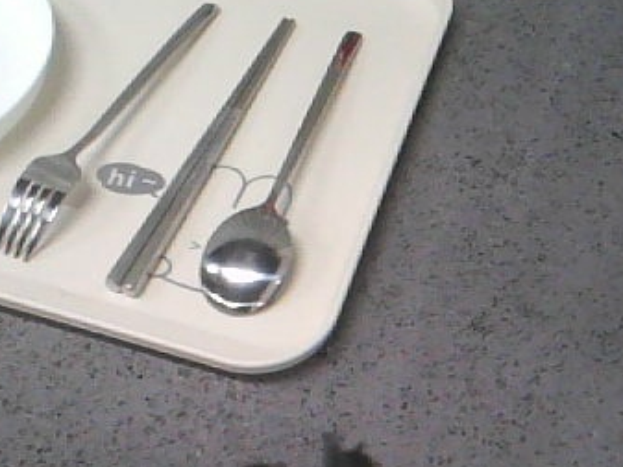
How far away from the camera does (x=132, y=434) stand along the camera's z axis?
33.0 cm

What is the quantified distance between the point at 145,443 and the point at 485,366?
0.132m

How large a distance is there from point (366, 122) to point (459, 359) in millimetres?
133

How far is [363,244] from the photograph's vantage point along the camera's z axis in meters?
0.375

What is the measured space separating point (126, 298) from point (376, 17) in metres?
0.212

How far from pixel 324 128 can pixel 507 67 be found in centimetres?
10.3

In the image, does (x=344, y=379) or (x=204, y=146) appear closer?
(x=344, y=379)

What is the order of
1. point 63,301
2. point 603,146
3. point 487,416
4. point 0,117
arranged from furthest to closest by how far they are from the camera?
point 603,146 → point 0,117 → point 63,301 → point 487,416

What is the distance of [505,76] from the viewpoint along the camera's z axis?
1.509ft

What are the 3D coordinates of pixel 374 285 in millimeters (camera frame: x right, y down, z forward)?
(26, 21, 375)

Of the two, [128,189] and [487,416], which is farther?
[128,189]

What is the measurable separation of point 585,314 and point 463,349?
53 mm

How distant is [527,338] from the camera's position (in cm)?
35.9

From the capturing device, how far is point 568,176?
0.416m

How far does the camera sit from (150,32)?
0.475 m

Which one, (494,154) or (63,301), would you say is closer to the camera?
(63,301)

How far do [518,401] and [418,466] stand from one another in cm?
4.8

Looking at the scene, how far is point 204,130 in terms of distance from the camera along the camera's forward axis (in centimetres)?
42.9

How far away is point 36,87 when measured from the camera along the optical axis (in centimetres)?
42.1

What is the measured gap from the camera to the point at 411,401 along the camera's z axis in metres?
0.340

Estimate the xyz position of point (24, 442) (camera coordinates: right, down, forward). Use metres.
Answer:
(-0.105, 0.076, 0.328)

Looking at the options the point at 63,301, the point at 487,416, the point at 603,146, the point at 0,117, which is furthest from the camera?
the point at 603,146

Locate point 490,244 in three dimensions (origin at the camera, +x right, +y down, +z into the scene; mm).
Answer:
(76, 5, 389)
